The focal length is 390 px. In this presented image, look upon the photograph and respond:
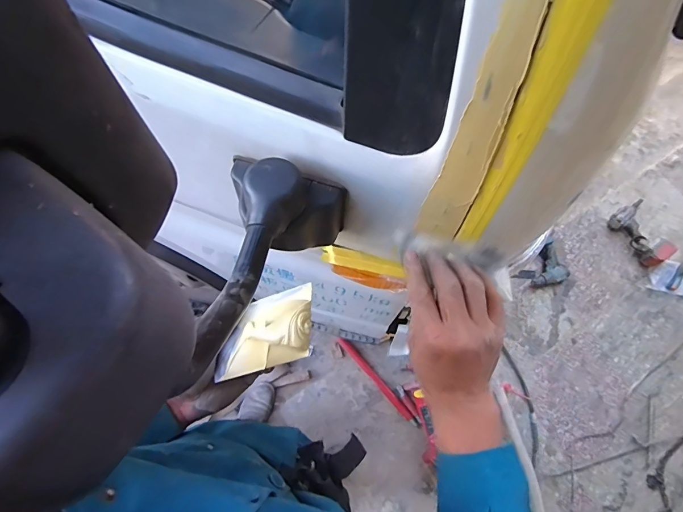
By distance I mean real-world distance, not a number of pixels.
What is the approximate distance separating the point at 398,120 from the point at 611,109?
18.9cm

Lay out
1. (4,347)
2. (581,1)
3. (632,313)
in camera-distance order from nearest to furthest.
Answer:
(4,347), (581,1), (632,313)

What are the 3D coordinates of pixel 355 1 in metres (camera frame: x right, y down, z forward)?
(0.009, -0.166, 0.255)

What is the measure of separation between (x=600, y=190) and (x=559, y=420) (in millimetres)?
1062

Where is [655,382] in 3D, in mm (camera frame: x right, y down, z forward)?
(1231, 496, 1531)

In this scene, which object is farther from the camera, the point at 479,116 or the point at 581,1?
the point at 479,116

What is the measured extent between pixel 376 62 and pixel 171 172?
0.172 metres

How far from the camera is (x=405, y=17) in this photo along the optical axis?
0.838ft

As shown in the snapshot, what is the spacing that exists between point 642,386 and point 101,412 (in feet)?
6.377

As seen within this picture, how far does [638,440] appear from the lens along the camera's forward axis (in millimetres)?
1466

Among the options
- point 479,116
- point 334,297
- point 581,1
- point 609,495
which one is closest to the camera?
point 581,1

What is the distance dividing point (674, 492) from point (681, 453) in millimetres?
143

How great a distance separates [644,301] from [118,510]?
198.4cm

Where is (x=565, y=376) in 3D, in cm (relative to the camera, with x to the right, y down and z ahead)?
(87.9, 47.5, 153.5)

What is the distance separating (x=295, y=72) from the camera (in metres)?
0.365

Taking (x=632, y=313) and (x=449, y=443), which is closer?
(x=449, y=443)

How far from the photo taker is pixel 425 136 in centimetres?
33.9

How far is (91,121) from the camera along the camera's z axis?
0.138 meters

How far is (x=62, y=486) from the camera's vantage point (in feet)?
0.344

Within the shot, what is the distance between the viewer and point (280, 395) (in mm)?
1510

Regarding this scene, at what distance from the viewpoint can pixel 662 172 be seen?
1.813m

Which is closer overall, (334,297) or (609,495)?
(334,297)

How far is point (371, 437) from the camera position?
1.443 m
